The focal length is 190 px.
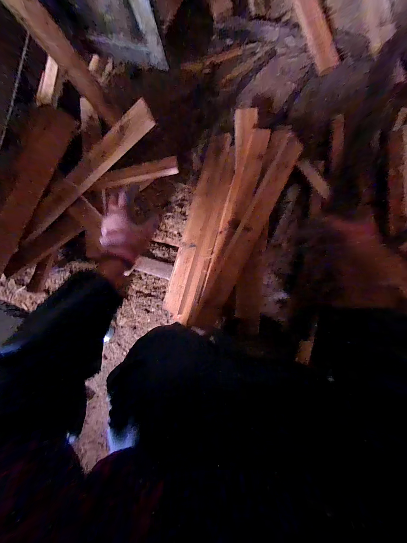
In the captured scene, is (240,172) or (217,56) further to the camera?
(217,56)

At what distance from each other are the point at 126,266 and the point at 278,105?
1.977 ft

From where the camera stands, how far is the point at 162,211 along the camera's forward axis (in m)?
0.558

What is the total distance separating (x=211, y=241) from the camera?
488 millimetres

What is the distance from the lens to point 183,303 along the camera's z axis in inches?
19.04

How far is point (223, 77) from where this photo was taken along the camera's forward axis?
53.2 centimetres

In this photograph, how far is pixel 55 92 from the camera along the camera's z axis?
1.852 feet

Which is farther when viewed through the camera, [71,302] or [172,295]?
[172,295]

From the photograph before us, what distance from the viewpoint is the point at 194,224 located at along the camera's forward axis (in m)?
0.501

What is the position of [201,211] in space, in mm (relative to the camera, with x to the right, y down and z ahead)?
(-5, -159, 505)

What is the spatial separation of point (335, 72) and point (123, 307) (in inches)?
33.25

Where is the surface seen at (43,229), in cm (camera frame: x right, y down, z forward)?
(-46.8, -12.3, 55.1)

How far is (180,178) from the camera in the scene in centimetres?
54.9

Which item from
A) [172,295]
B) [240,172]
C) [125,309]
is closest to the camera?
[240,172]

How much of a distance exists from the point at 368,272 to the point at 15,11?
0.828 m

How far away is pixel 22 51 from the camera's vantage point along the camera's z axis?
0.473 m

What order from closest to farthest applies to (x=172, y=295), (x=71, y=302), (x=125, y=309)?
(x=71, y=302) → (x=172, y=295) → (x=125, y=309)

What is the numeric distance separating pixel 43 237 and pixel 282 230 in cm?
68.7

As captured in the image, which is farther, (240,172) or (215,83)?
(215,83)

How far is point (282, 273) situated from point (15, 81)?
2.717 ft

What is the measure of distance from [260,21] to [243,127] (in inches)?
12.91

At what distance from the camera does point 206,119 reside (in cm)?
54.4

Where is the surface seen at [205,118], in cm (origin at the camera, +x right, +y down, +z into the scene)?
(0.4, -44.0, 54.5)
